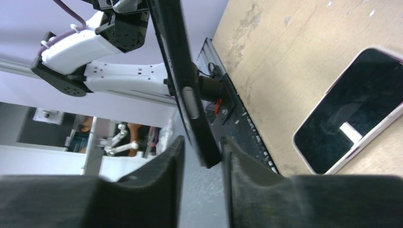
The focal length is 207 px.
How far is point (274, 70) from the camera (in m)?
0.379
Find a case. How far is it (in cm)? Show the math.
Position in the image: (180, 80)
Edge pixels: (172, 85), (197, 79)
Span in the image = sqrt((197 - 172)**2 + (85 - 79)**2) = 26 px
True span ~ 1.4 cm
Depth = focal length * true span / span in the image = 207 * 1.4 / 26 = 11.1 cm
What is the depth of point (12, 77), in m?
0.841
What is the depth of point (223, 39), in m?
0.631
